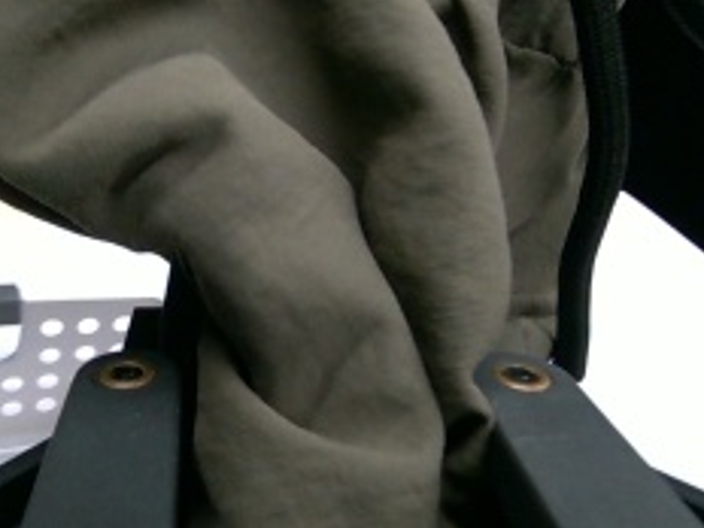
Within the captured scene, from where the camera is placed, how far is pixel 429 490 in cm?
6.8

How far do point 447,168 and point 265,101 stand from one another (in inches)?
0.84

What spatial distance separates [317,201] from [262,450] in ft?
0.09

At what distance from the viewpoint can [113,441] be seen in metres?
0.06

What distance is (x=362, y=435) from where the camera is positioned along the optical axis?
0.228 feet

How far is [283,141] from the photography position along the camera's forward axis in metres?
0.07

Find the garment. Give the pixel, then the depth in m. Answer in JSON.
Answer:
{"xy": [283, 280], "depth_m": 0.067}

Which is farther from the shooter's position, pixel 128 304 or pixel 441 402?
pixel 128 304

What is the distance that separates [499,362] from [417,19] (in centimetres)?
4.1

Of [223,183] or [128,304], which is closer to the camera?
[223,183]

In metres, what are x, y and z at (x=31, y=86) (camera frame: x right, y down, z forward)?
(-0.034, -0.019, 0.066)

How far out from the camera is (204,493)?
0.07m

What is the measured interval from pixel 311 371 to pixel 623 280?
1.866ft

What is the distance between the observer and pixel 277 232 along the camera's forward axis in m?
0.07

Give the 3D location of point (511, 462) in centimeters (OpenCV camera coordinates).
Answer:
(1.5, 1.9, 6.7)

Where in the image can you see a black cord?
(596,132)

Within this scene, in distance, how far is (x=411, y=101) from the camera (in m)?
0.07

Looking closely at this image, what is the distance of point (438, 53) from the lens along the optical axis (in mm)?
73

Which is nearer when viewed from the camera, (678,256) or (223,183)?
(223,183)
